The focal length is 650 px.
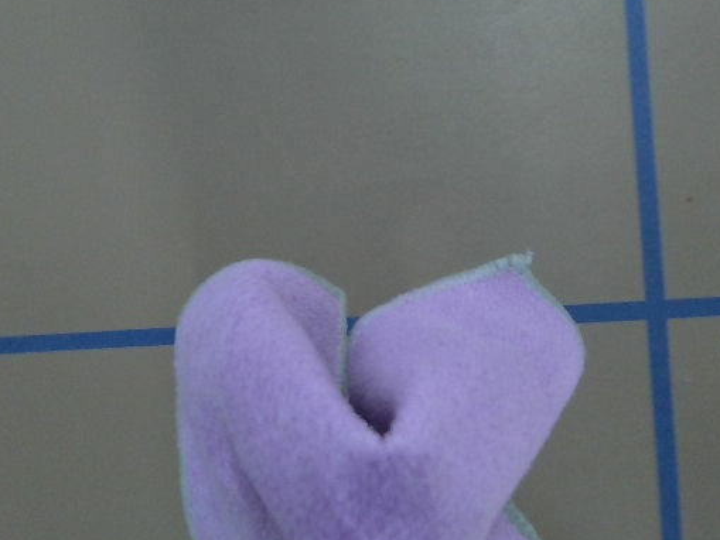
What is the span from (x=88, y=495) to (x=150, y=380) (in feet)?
0.246

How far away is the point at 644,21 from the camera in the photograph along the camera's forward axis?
1.155 ft

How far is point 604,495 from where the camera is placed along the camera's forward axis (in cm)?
34.3

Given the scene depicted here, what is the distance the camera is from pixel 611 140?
13.81 inches

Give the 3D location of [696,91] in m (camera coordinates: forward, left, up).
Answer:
(0.347, -0.179, 0.095)

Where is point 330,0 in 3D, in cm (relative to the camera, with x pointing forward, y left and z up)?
(37.2, 1.7, 15.4)

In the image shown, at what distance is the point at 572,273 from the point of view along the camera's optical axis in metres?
0.350

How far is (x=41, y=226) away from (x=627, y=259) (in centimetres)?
33.3

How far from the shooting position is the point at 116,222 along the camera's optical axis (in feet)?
1.248

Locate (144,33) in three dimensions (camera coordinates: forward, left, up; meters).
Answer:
(0.384, 0.127, 0.140)

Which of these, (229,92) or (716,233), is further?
(229,92)

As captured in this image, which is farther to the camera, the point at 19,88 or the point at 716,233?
the point at 19,88

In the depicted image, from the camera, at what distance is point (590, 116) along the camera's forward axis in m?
0.353

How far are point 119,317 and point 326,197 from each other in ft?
0.455

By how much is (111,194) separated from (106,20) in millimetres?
105

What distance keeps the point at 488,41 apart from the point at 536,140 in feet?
0.202

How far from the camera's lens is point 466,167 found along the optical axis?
35.9 cm

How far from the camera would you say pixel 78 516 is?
0.375 m

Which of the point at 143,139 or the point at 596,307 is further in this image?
the point at 143,139

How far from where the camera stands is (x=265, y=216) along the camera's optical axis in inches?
14.59

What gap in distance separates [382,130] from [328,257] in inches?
3.05
